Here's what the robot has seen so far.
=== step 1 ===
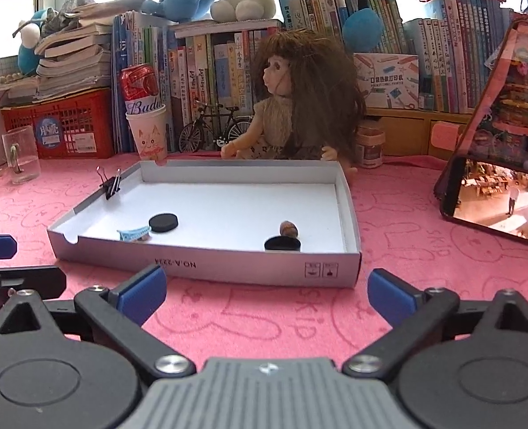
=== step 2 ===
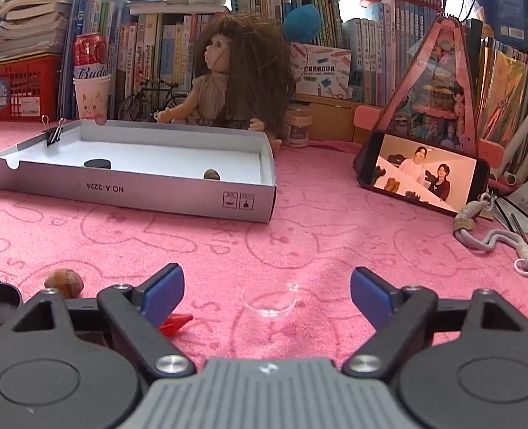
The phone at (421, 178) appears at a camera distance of 379mm.
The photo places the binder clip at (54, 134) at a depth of 377mm.
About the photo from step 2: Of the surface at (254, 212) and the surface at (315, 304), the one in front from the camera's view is the surface at (315, 304).
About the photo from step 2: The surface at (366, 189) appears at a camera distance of 411mm.
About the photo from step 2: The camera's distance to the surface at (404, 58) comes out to 570mm.
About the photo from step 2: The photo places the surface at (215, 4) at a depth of 576mm.
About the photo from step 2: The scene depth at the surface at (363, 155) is 421mm.
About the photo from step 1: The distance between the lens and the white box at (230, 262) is 265mm.
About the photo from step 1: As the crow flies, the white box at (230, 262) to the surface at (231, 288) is 24mm.
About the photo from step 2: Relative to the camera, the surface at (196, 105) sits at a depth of 545mm.
